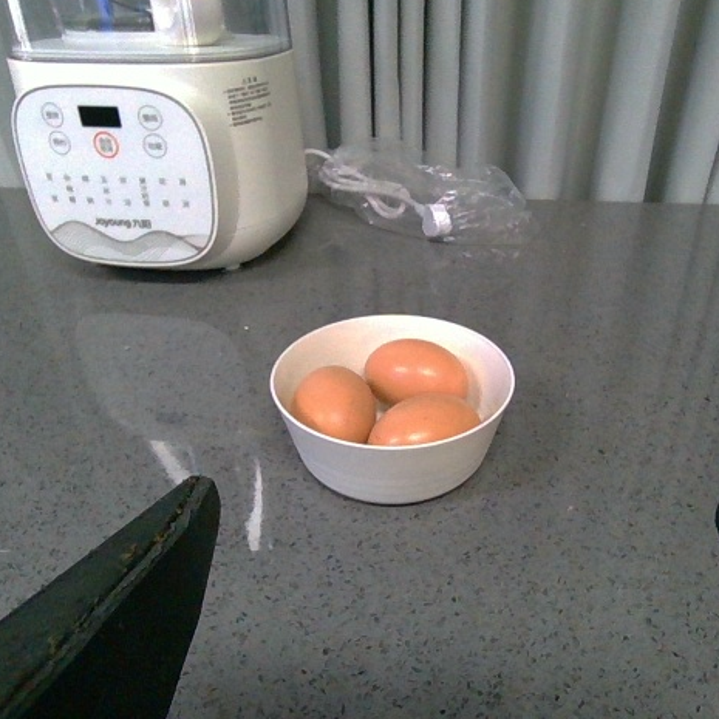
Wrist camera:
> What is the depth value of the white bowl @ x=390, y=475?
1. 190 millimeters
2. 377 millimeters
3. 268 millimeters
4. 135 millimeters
3
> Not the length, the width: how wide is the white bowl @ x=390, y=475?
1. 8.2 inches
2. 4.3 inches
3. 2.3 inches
2
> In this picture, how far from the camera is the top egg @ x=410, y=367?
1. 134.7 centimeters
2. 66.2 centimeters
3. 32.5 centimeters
3
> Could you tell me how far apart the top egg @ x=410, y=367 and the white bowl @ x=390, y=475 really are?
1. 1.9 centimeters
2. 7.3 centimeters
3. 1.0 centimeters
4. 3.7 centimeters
2
